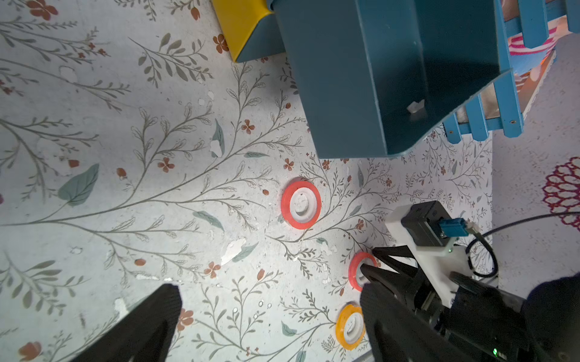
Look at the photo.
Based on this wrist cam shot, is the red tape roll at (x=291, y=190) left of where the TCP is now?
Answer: No.
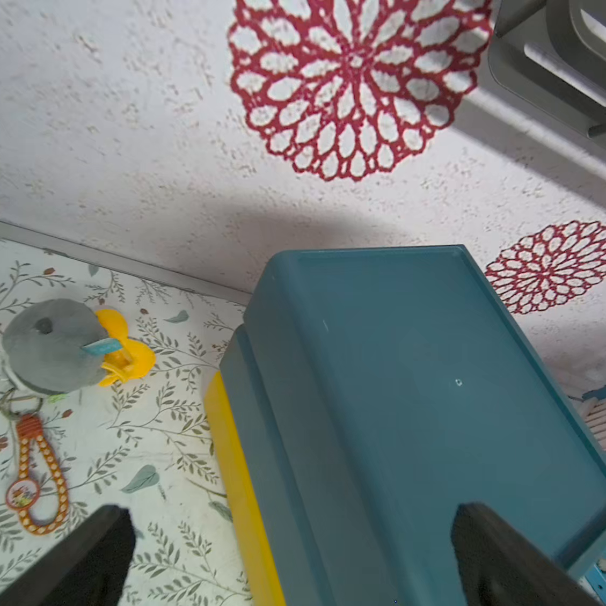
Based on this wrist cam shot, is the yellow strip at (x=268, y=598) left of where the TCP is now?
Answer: Yes.
